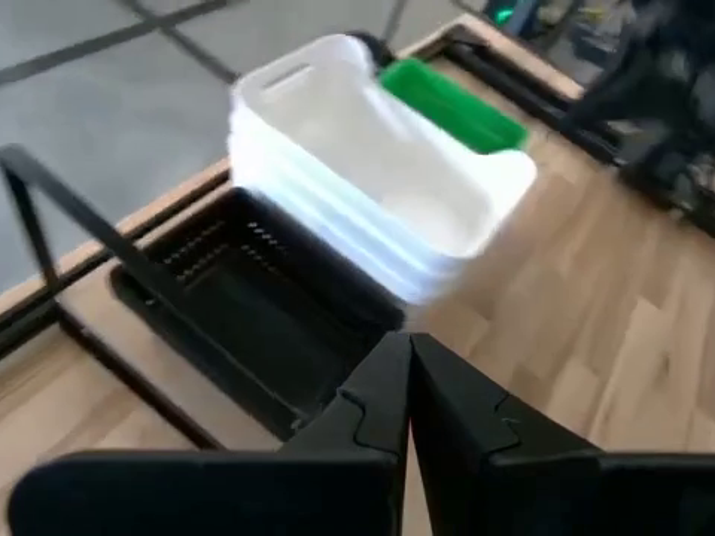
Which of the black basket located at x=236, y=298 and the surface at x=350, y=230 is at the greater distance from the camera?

The black basket located at x=236, y=298

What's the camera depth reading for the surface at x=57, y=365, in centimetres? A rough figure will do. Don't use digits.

Thirty-six centimetres

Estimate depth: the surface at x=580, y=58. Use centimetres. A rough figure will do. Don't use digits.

Two hundred twenty centimetres

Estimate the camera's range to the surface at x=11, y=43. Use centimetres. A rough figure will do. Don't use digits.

One hundred sixty-eight centimetres

